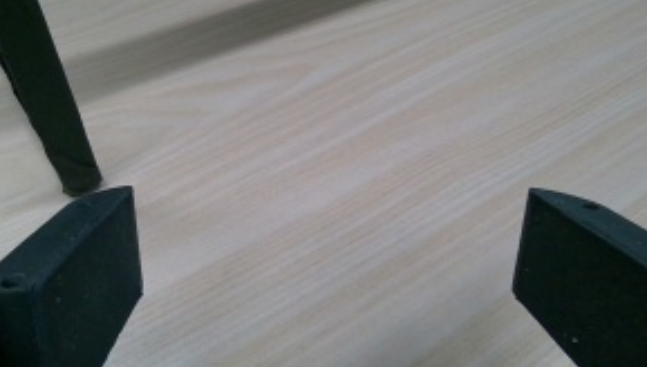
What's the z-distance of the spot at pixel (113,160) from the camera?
23.9 cm.
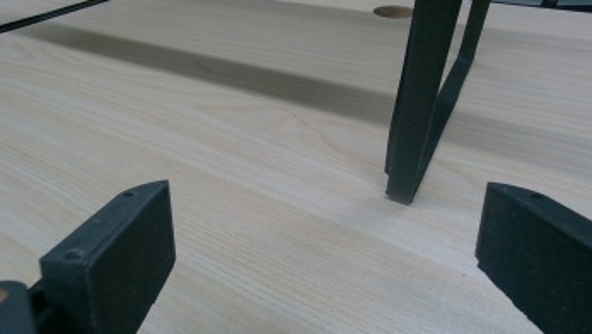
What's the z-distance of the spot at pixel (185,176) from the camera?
15.9 cm.
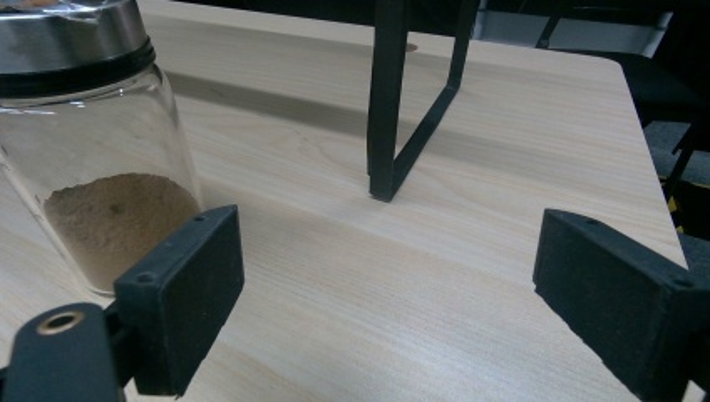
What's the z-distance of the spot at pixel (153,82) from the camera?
10.3 cm.
